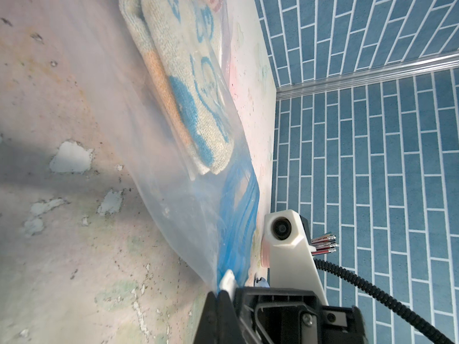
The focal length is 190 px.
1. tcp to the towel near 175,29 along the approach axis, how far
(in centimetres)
13.6 cm
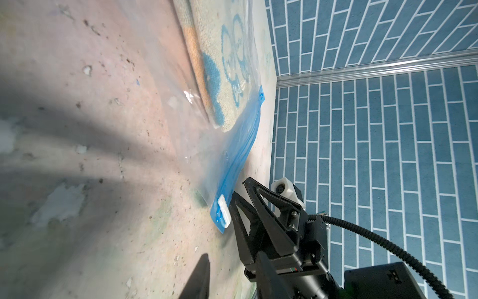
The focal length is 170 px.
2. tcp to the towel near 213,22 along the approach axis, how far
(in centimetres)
15.4 cm
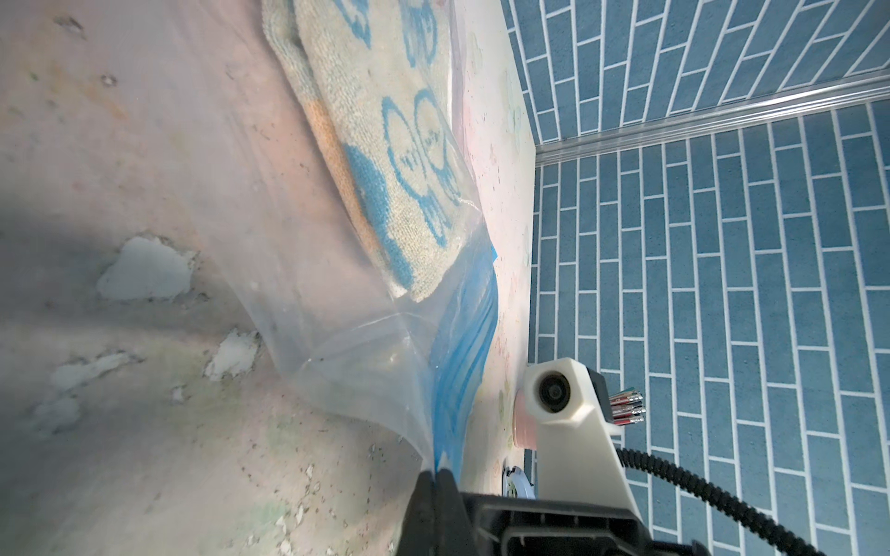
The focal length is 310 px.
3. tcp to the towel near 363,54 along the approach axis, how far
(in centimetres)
12.6 cm
